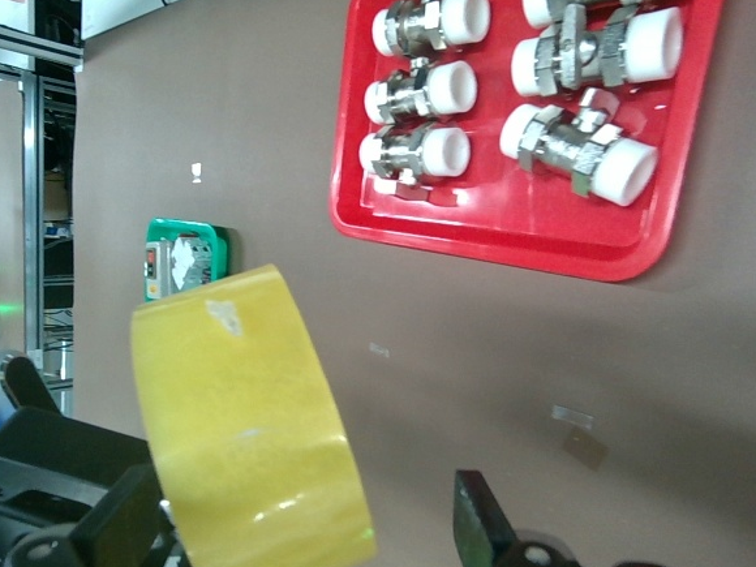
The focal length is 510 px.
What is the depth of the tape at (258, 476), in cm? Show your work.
Physical span ≈ 4.8 cm
Edges: (156, 470), (337, 410)
Span in the image = √((337 − 156)² + (470 − 410)²) = 191 px
Depth = focal length × physical span / span in the image = 510 × 4.8 / 191 = 12.8 cm
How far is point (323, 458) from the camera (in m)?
0.129
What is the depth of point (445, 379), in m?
0.487
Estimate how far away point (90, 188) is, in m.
1.248
